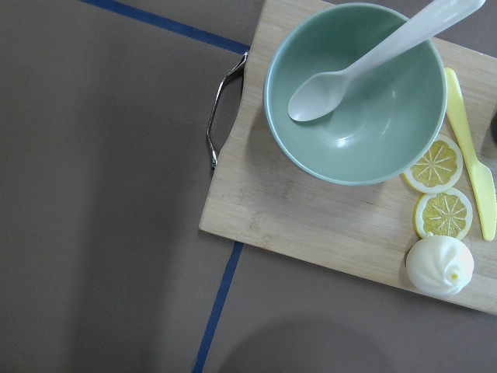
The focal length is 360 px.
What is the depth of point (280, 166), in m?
0.344
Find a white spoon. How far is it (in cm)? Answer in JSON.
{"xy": [321, 92], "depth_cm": 30.4}
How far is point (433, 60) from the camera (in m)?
0.273
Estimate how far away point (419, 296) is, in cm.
36.8
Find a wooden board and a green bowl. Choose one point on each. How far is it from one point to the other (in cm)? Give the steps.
Wooden board: at (265, 203), depth ≈ 34.7 cm
Green bowl: at (387, 120), depth ≈ 31.1 cm
Gap in the image plane ≈ 12.8 cm
Depth gap = 34.7 - 31.1 = 3.6 cm
Distance = √(gap in the image plane² + depth gap²) = √(12.8² + 3.6²) = 13.3 cm
